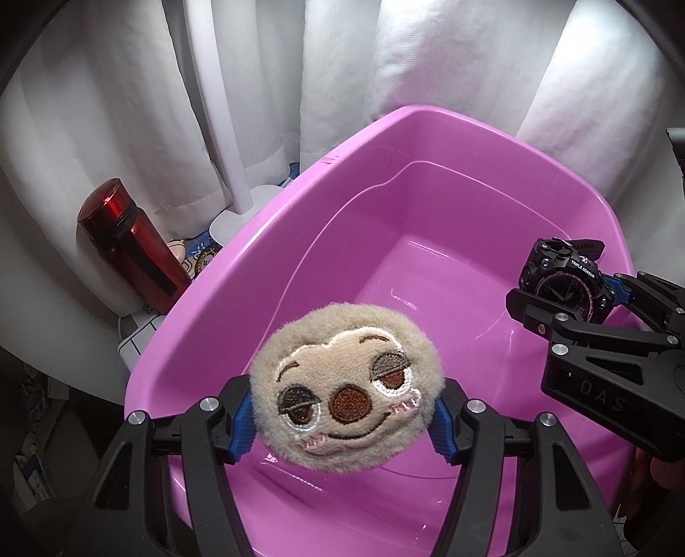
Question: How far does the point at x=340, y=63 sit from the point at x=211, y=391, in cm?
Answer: 36.2 centimetres

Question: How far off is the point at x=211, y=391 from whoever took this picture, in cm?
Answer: 12.2 centimetres

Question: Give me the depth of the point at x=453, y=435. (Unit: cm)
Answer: 6.6 centimetres

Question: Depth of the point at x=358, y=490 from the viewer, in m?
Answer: 0.200 metres

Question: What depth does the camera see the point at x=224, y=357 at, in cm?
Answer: 12.6 centimetres

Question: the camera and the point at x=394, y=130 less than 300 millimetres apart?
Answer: yes

